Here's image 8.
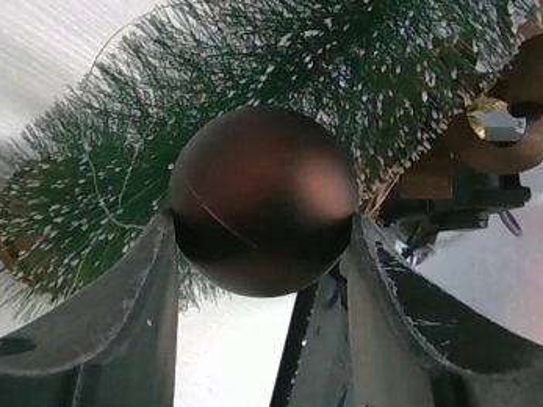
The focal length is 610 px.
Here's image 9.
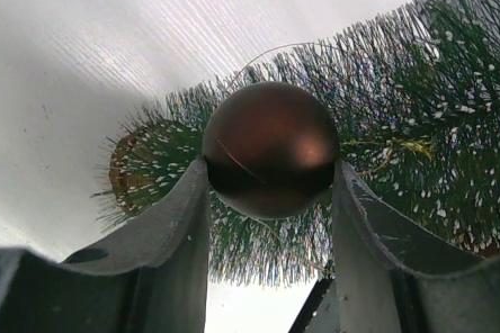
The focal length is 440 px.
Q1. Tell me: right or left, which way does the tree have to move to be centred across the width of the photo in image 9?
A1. left

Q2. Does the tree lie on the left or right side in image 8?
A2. right

